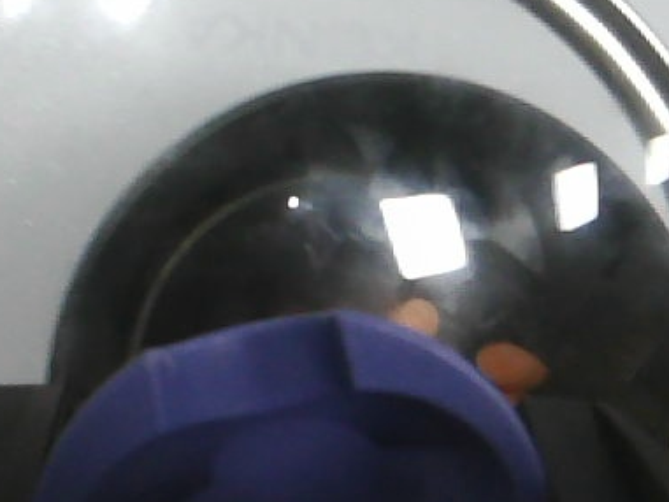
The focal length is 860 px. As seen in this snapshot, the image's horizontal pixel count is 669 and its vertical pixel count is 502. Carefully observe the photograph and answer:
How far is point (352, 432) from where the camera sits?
0.092 m

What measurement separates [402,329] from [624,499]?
3.1 cm

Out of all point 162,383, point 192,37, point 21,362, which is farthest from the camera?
point 192,37

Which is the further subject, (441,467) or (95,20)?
(95,20)

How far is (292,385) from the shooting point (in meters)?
0.087

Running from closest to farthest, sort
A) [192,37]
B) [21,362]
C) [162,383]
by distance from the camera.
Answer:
[162,383], [21,362], [192,37]

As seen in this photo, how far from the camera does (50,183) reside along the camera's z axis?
12.34 inches

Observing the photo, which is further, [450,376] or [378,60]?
[378,60]

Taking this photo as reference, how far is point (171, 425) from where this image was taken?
0.085 m

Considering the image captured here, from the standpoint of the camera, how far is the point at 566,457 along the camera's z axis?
10.0 cm

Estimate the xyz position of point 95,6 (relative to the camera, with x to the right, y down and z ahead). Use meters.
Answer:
(-0.091, -0.093, 0.324)

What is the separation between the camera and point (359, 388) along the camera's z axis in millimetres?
87

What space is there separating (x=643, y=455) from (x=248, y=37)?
266mm

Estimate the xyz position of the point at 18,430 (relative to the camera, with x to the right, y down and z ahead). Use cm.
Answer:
(-3.6, 2.0, 9.6)

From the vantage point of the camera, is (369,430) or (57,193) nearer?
(369,430)

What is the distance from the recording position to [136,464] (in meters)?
0.085

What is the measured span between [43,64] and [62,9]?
0.022 m

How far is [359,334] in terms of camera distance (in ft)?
0.285

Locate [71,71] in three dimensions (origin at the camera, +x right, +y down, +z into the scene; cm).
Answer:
(-9.9, -6.8, 32.0)

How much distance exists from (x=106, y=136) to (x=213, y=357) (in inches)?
9.79

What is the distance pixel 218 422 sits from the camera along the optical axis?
0.285 feet

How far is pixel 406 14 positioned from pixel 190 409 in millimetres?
271

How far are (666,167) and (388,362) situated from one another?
12.4 centimetres
